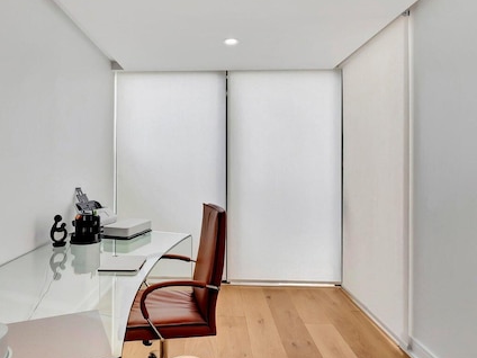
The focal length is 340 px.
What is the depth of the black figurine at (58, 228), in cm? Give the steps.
Edges: (58, 214), (58, 247)
Actual span ≈ 21.9 cm
Span in pixels = 247 - 214 = 33 px
Depth = focal length * actual span / span in pixels = 340 * 21.9 / 33 = 225.6 cm
